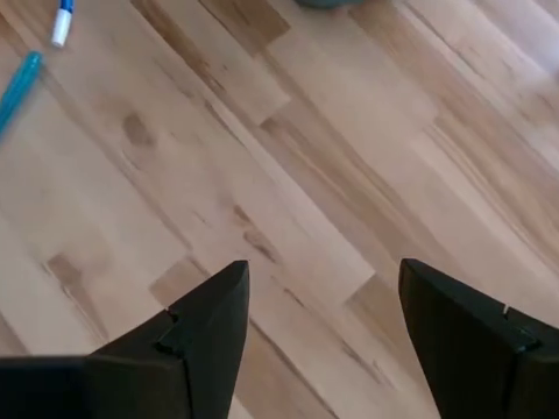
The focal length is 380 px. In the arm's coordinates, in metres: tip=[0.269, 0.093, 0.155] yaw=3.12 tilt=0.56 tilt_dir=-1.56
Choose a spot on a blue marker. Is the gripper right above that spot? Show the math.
Blue marker: at (23, 79)
Where the gripper would land: (313, 281)
Error right in the image ≈ -0.227 m
Error up in the image ≈ 0.154 m
Image right, in the arm's axes = (cos(yaw), sin(yaw)) = (cos(3.12), sin(3.12)) = (-1.000, 0.022)
Image up, in the arm's axes = (-sin(yaw), cos(yaw)) = (-0.022, -1.000)
Move = error right × image right + error up × image up = -0.227 × (-1.000, 0.022) + 0.154 × (-0.022, -1.000) = (0.224, -0.159) m
Goal = tip + move = (0.269, 0.093) + (0.224, -0.159) = (0.493, -0.066) m
Distance to move = √(0.224² + (-0.159)²) = 0.275 m
Lined up (within 0.02 m)? 0.275 ≥ 0.02, so no
